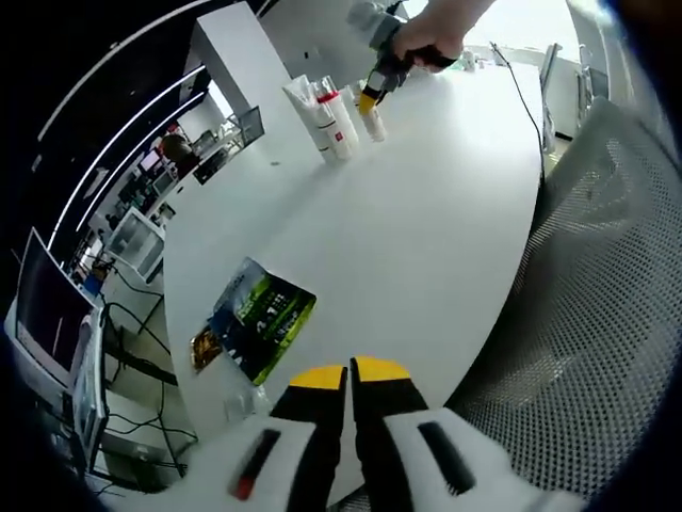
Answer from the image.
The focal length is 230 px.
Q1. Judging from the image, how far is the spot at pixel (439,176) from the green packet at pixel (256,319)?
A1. 29.9 cm

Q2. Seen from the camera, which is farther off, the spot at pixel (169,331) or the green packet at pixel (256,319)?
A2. the spot at pixel (169,331)

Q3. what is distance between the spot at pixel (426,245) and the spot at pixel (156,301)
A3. 269.5 cm

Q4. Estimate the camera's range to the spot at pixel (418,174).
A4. 29.6 cm

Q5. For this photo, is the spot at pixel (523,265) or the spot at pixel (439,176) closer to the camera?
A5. the spot at pixel (523,265)

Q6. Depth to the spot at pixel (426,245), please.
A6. 21.8 cm

